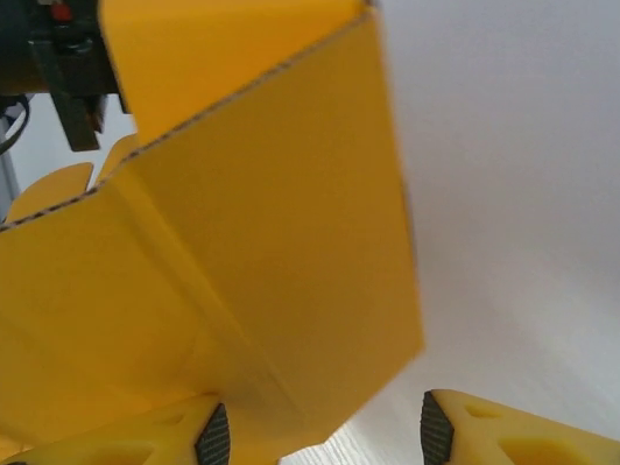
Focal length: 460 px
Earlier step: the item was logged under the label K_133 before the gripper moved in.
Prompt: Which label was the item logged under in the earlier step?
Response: K_133

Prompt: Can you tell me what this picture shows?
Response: A close-up from a gripper's camera shows a yellow-orange cardboard box with folded panels against a pale, plain background, with two gripper fingers at the bottom edge.

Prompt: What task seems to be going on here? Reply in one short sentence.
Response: A robot seems to be handling or folding a cardboard box.

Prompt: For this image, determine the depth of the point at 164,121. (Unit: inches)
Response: 3.3 inches, roughly.

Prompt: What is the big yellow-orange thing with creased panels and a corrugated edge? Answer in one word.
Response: Box

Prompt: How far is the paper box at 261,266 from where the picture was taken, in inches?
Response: Somewhere near 3.1 inches.

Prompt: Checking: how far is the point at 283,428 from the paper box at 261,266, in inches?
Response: Estimated: 2.0 inches.

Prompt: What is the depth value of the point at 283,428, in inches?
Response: That's 4.3 inches.

